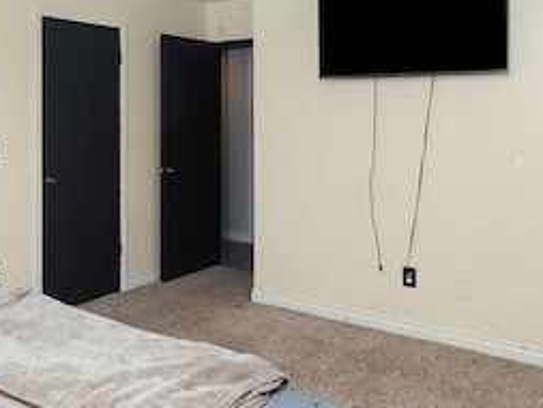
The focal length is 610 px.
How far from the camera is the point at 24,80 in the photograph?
3.67m

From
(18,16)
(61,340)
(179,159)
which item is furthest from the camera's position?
(179,159)

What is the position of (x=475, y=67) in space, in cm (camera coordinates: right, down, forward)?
(110, -78, 354)

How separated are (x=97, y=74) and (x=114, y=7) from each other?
536mm

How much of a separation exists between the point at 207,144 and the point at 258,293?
1383mm

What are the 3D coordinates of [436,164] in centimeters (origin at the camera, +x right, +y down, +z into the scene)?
(94, -26, 380)

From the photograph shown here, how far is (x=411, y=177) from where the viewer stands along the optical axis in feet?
12.7

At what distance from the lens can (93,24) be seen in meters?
4.09

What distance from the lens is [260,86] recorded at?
14.4 ft

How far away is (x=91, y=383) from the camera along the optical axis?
1541 mm

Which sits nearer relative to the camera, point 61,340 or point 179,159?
point 61,340

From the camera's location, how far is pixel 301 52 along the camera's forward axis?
420 centimetres

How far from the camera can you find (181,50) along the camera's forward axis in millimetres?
4771

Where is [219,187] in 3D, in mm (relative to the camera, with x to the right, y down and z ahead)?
(-491, -161, 5410)

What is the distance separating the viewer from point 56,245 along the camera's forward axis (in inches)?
158

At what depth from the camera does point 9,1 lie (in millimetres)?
3537

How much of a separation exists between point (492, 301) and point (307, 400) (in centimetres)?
234

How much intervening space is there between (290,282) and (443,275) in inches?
41.3

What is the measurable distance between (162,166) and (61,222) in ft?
3.32

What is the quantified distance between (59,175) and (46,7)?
112 cm

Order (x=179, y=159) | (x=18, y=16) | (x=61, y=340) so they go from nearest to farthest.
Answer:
(x=61, y=340), (x=18, y=16), (x=179, y=159)
